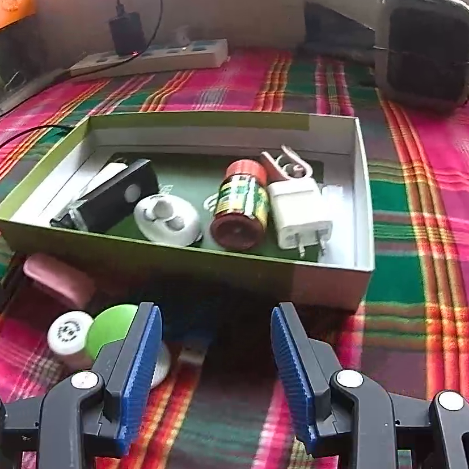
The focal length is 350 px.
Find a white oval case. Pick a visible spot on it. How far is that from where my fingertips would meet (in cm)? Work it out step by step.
Where the fingertips would meet: at (215, 321), depth: about 12.9 cm
White oval case: at (167, 219), depth: about 20.9 cm
Forward = object depth - fingertip depth = 20.9 - 12.9 = 8.0 cm
Right of the fingertips: about -2.8 cm
Down from the fingertips: about -4.0 cm
Straight-line distance = sqrt(forward^2 + right^2 + down^2) = sqrt(8.0^2 + (-2.8)^2 + (-4.0)^2) = 9.4 cm
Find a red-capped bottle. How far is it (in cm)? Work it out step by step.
Pixel: (241, 207)
Edge pixels: (214, 200), (269, 210)
Size in the image = sqrt((269 - 214)^2 + (210 - 200)^2) = 56 px
Actual size: about 3.2 cm
Depth = focal length * actual size / size in the image = 350 * 3.2 / 56 = 20.0 cm
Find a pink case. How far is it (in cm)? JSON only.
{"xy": [59, 281], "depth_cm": 18.3}
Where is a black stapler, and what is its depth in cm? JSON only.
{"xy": [110, 199], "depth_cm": 22.8}
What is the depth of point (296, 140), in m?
0.27
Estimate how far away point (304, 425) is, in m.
0.07
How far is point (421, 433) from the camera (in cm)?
6.0
